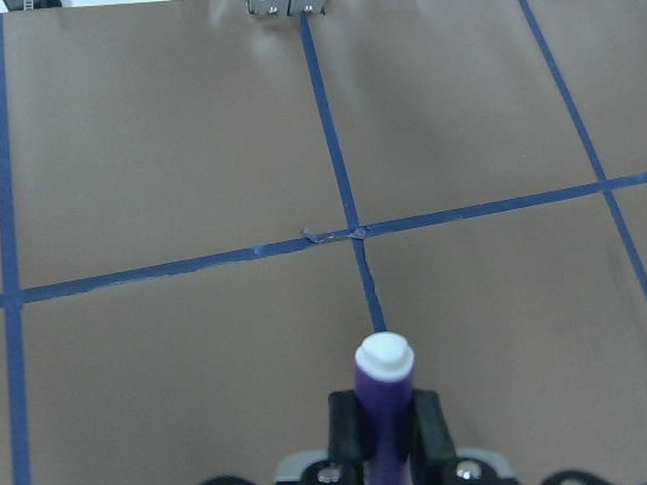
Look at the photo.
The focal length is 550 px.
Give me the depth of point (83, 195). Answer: Approximately 0.409 meters.
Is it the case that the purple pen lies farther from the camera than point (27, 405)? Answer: No.
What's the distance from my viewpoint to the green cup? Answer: No green cup in view, so I can't say.
